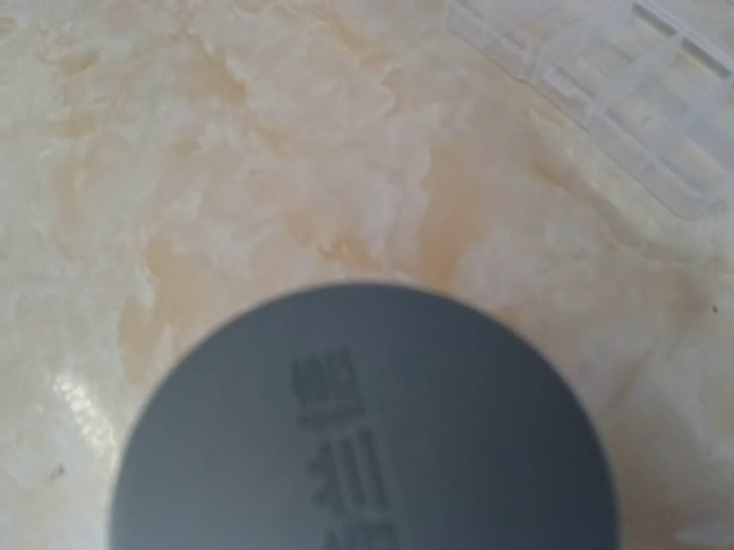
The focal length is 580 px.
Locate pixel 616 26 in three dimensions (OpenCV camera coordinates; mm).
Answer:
(104, -102, 217)

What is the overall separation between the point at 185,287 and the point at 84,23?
14.9cm

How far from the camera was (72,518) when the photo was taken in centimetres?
15.6

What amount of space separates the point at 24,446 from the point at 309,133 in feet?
0.464

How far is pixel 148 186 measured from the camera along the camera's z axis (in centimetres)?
20.0

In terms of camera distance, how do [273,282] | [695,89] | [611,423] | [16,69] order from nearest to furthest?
[611,423] → [273,282] → [695,89] → [16,69]

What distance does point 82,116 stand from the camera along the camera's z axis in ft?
0.710

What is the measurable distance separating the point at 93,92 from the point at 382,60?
118mm

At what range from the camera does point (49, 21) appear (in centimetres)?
24.3

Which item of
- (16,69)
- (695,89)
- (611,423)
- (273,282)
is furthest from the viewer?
(16,69)

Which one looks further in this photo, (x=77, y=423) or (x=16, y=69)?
(x=16, y=69)

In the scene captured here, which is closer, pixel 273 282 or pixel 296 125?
pixel 273 282

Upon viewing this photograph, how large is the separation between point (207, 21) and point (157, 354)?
14.4 cm

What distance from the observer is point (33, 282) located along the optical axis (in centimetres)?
18.8

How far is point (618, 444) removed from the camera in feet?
0.508

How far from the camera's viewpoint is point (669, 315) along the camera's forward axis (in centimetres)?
16.8

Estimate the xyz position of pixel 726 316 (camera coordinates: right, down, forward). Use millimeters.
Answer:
(115, 13, 167)

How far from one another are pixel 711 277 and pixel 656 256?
20 millimetres

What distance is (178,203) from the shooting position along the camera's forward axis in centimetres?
19.6

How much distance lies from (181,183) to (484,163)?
0.345ft

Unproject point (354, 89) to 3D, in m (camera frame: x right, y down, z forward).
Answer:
(-0.002, -0.069, 0.210)

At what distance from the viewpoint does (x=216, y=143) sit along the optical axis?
0.673 feet

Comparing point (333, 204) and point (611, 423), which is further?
point (333, 204)
